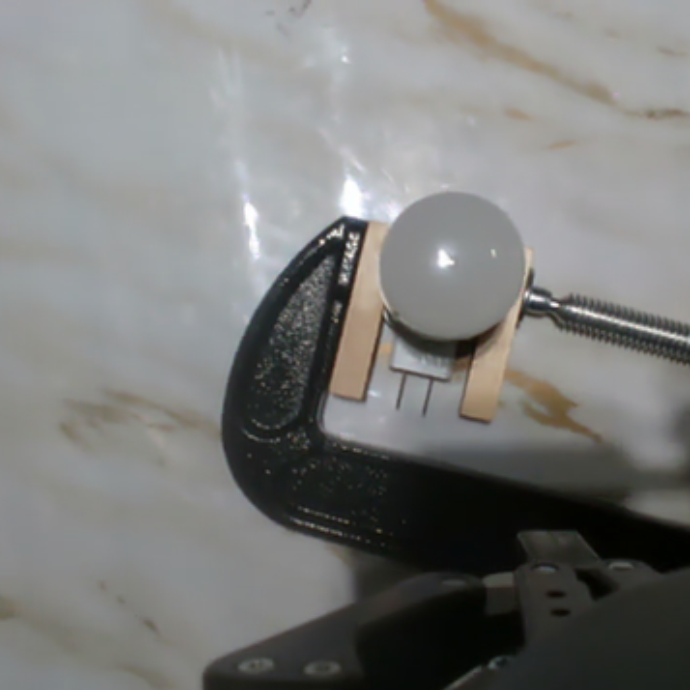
[INFO] breadth of the light bulb: 2 inches.
[INFO] nearer of the light bulb and the small tan wooden block: The light bulb.
[INFO] distance between the small tan wooden block at (489, 377) and the light bulb at (451, 265): 4 inches.
